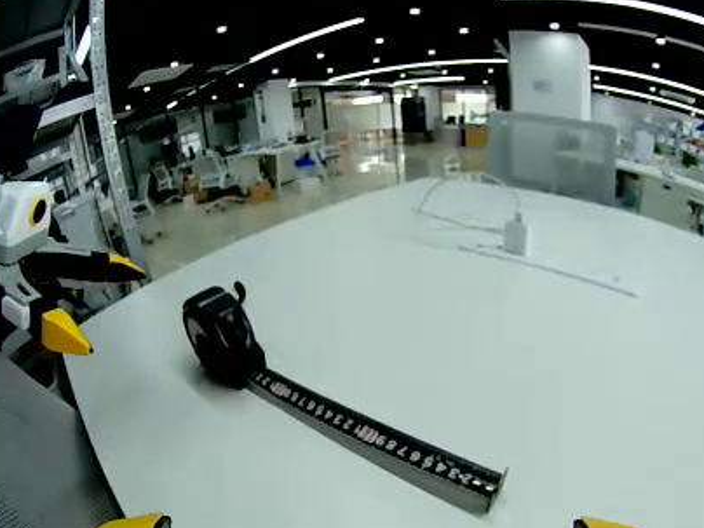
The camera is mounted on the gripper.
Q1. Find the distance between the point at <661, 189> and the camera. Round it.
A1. 203 centimeters

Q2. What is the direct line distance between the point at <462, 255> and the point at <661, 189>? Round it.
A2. 267 centimeters

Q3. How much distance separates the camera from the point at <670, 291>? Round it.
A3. 40 centimeters

